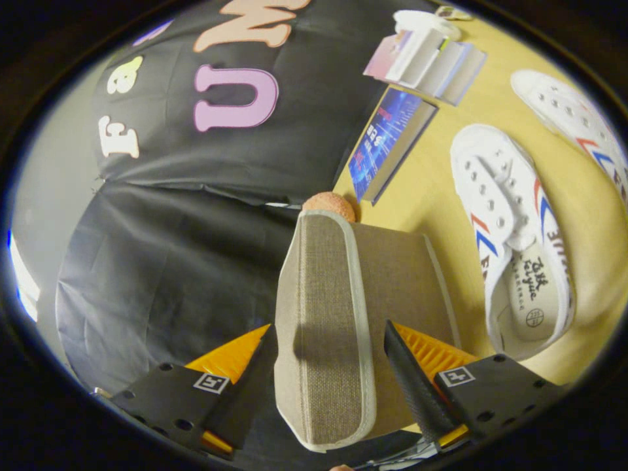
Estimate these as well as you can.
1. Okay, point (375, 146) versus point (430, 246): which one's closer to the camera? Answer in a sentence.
Point (430, 246) is nearer the lens.
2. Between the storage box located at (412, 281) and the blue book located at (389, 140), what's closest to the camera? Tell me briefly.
Looks like the storage box.
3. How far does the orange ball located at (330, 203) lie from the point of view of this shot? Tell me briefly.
Estimated at 50.8 centimeters.
